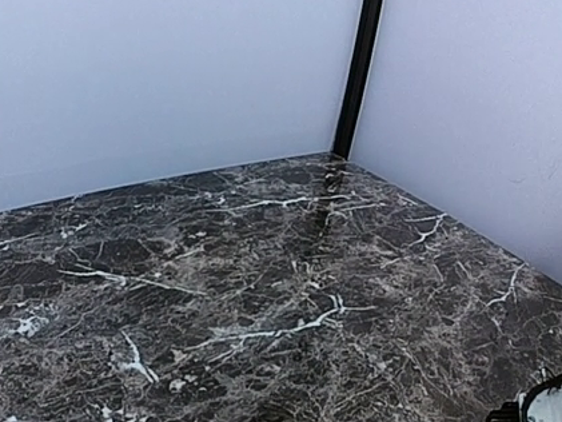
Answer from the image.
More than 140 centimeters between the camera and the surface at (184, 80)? no
